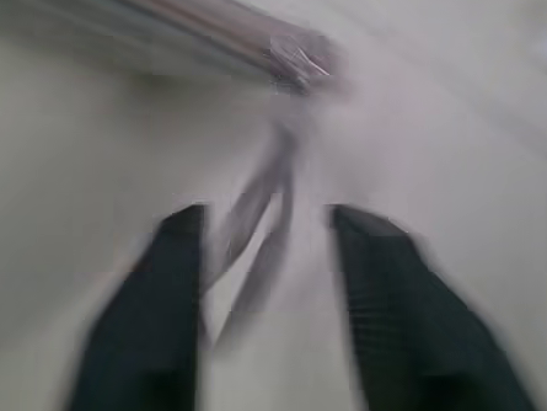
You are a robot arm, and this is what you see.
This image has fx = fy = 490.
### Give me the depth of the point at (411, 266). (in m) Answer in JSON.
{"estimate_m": 0.076}

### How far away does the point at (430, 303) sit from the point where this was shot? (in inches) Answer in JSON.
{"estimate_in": 2.8}

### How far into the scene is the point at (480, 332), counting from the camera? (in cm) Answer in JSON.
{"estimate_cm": 6.9}

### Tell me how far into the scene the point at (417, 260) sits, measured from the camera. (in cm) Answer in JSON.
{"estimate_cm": 7.8}

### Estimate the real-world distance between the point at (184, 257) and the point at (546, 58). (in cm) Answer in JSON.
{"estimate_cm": 29.5}

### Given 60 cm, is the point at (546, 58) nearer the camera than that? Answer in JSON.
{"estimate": true}

